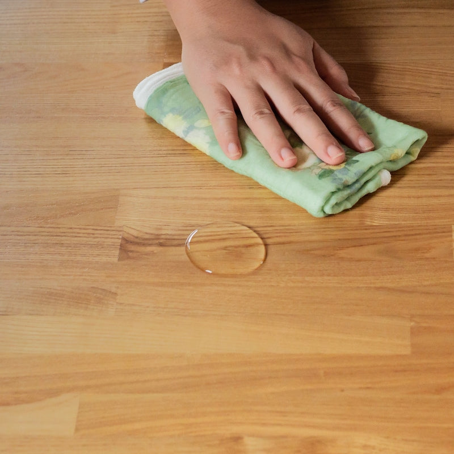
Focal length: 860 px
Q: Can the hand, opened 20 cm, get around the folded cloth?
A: Yes
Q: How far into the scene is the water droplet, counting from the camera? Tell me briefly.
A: Roughly 64.8 cm from the viewpoint.
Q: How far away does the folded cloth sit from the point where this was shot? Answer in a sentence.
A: It's roughly 66.4 cm from the lens.
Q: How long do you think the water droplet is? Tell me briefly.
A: close to 6.0 cm
